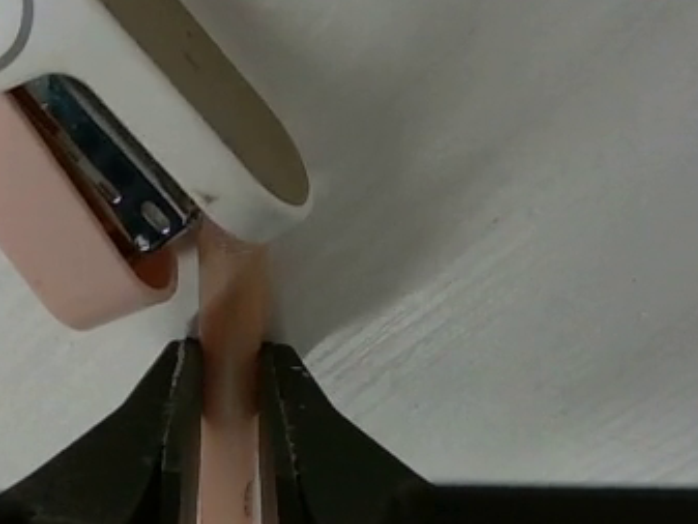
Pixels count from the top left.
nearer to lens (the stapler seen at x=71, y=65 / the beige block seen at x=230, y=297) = the stapler
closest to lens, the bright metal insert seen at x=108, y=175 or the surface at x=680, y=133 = the bright metal insert seen at x=108, y=175
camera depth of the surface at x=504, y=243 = 5.4 inches
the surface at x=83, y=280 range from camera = 4.6 inches
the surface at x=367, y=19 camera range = 4.7 inches
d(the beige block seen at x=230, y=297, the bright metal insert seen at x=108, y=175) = 1.2 inches
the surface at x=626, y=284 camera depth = 5.6 inches
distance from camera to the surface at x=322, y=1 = 4.6 inches
